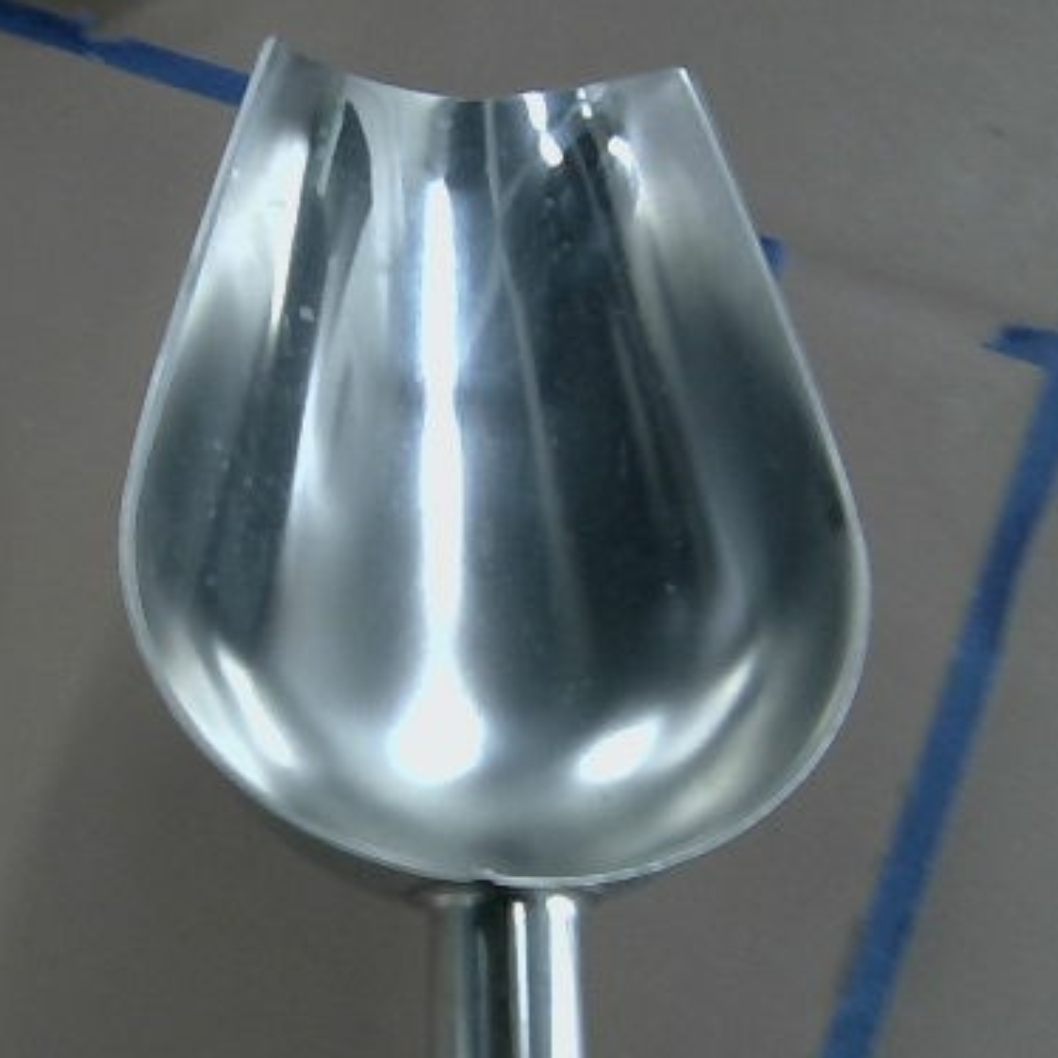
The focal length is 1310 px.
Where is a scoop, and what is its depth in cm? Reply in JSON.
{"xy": [496, 584], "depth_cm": 16.4}
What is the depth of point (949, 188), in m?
0.325
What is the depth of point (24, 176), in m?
0.349
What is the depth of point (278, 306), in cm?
17.4
